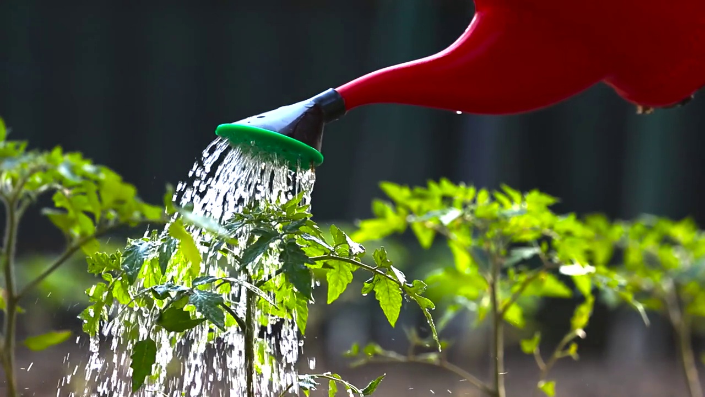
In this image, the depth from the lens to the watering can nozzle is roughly 77.3 cm.
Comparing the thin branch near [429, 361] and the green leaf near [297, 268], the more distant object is the thin branch.
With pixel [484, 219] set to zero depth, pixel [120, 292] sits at -25.0 cm.
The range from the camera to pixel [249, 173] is 82.7 cm.
